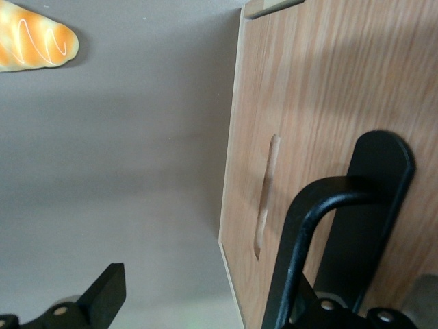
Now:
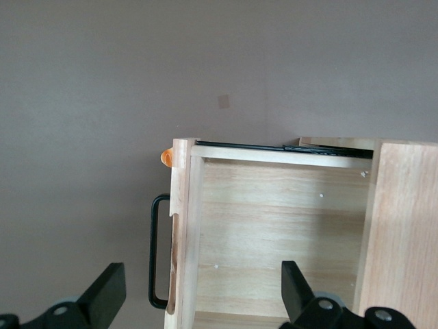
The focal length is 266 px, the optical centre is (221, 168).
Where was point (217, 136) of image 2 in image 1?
out of view
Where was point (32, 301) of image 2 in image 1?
out of view
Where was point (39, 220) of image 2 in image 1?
out of view
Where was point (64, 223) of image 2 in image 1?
out of view
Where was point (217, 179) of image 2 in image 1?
out of view
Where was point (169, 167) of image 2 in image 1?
out of view
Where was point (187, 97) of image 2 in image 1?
out of view
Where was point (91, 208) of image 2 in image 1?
out of view
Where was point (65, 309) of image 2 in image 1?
on the gripper
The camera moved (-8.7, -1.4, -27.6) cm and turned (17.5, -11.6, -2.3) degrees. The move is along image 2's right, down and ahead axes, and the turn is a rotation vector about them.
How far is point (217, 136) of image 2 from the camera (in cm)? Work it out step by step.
Same point in image 1: out of view, so can't triangulate
Depth by eye ≈ 61.4 cm
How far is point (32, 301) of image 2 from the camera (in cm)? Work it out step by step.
Same point in image 1: out of view, so can't triangulate
Depth by eye ≈ 67.1 cm
